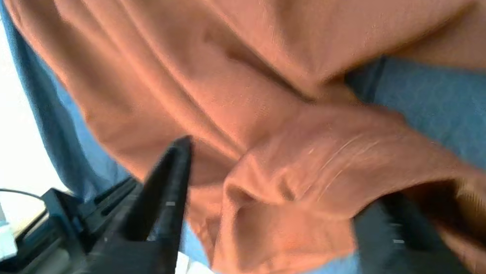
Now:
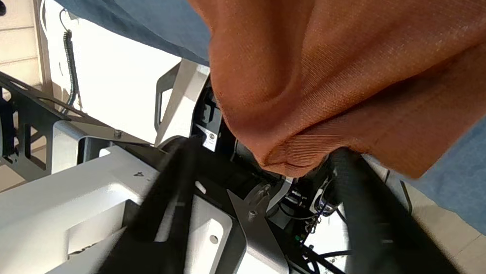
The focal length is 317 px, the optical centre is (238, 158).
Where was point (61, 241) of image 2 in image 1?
out of view
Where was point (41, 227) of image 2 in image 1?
out of view
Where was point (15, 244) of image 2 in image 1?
out of view
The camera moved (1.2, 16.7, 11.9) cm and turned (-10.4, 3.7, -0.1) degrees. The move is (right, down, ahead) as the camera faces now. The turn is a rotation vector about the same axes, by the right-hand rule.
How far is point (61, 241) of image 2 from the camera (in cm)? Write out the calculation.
Same point in image 1: out of view, so can't triangulate
Depth: about 32.0 cm
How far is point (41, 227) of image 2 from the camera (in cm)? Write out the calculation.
Same point in image 1: out of view, so can't triangulate
Depth: about 28.7 cm
